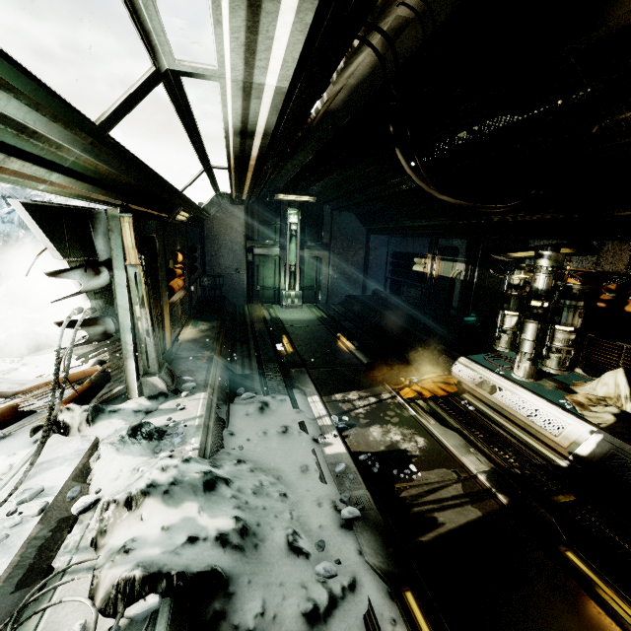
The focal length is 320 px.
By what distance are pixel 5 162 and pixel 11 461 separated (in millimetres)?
3580

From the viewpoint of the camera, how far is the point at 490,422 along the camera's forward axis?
533 centimetres

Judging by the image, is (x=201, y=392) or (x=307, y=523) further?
(x=201, y=392)

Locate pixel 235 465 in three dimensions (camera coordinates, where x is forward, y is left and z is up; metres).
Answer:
(3.61, 0.92, -1.72)

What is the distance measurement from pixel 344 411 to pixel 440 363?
322 centimetres

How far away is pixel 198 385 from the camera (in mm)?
5234

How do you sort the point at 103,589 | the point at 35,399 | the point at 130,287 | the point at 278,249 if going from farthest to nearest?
the point at 278,249 → the point at 35,399 → the point at 130,287 → the point at 103,589

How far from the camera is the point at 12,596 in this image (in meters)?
2.13

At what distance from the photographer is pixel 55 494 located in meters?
2.97

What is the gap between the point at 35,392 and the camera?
4.77 m

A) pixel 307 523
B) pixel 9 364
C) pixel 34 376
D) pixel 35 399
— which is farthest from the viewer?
pixel 9 364

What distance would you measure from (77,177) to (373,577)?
4213mm

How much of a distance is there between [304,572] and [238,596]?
57 cm

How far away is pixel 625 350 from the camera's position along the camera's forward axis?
18.6 feet

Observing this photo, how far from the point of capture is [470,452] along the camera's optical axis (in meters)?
4.47

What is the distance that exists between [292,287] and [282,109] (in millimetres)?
10477

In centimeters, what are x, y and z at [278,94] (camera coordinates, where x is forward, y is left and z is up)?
(265, 31, 186)

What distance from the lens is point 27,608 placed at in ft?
6.80

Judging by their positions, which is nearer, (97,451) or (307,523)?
(307,523)

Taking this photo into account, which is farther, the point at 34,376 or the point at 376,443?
the point at 34,376

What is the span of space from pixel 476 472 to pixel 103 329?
17.6 feet

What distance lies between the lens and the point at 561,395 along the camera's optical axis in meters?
5.41

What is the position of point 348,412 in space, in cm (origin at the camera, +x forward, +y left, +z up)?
(544, -57, -167)
